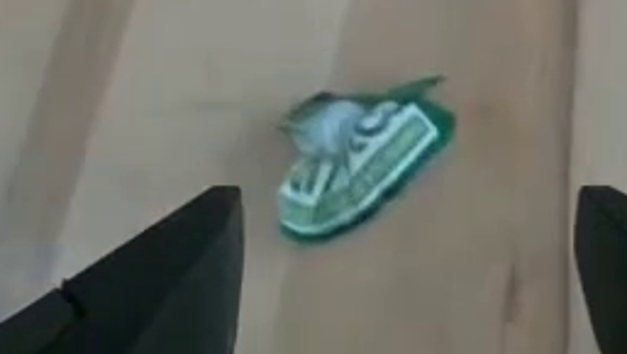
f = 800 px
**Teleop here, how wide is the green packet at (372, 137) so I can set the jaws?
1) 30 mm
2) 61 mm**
1

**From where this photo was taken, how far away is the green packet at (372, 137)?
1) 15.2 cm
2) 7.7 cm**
1

